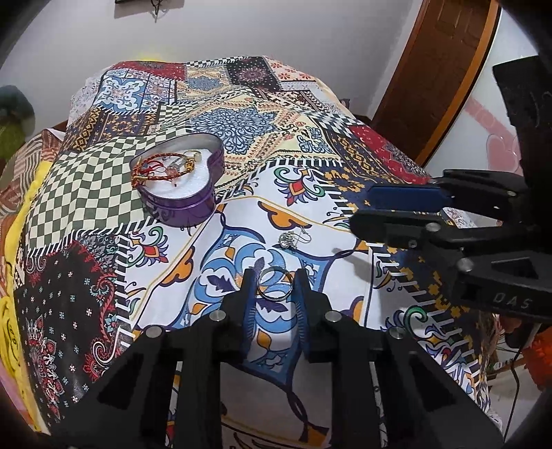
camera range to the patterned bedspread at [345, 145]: 28.2 cm
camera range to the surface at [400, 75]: 136.9 cm
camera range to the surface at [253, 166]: 21.2 cm
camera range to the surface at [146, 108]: 33.7 cm
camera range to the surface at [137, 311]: 11.7 cm
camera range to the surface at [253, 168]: 20.7 cm
